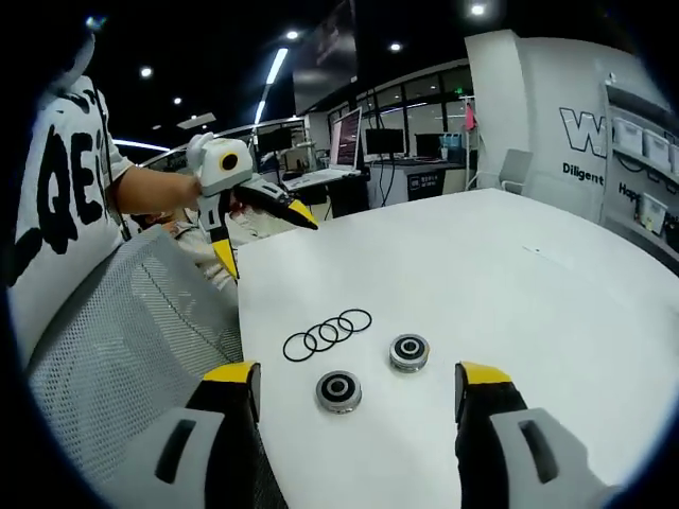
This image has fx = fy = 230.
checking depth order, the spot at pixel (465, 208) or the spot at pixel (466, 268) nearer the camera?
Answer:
spot at pixel (466, 268)
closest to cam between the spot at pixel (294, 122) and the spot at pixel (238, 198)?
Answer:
spot at pixel (238, 198)
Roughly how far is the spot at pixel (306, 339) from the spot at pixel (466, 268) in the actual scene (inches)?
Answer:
11.4
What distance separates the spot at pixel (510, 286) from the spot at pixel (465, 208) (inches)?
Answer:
17.6
